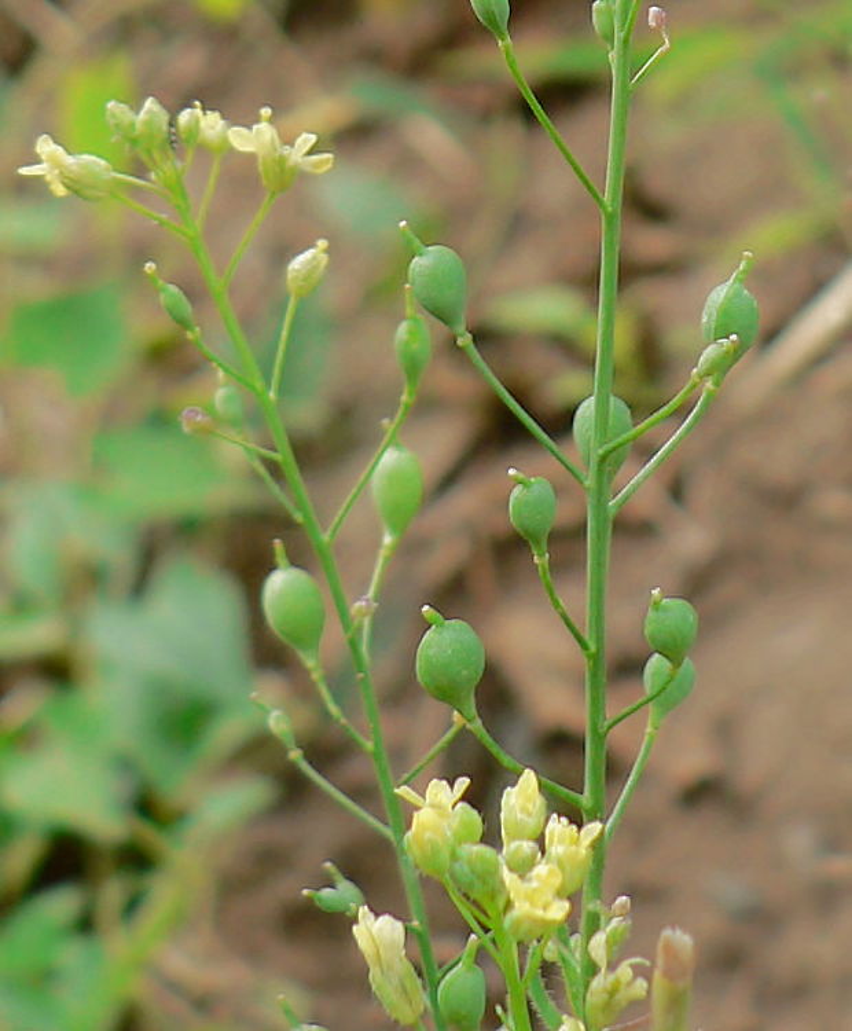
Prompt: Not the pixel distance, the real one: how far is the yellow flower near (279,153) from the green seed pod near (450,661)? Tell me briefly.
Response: About 0.05m.

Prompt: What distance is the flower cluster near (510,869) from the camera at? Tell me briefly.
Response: It's roughly 0.18m from the lens.

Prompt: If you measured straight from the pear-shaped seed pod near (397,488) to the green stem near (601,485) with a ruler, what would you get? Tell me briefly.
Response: Close to 0.03m.

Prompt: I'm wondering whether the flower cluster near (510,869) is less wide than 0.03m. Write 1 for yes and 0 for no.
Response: 1

